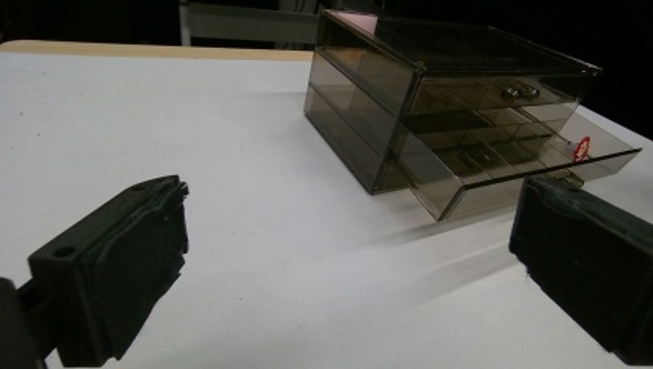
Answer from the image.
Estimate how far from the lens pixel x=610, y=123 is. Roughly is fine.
55 centimeters

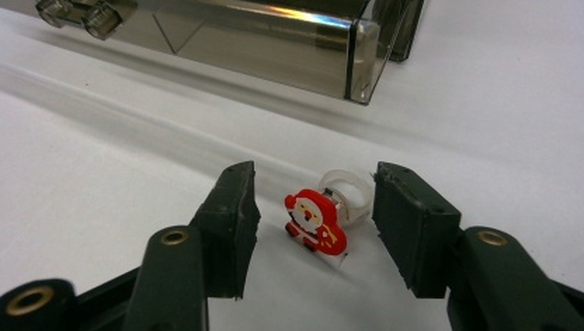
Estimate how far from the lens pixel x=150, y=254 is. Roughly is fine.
6 centimeters

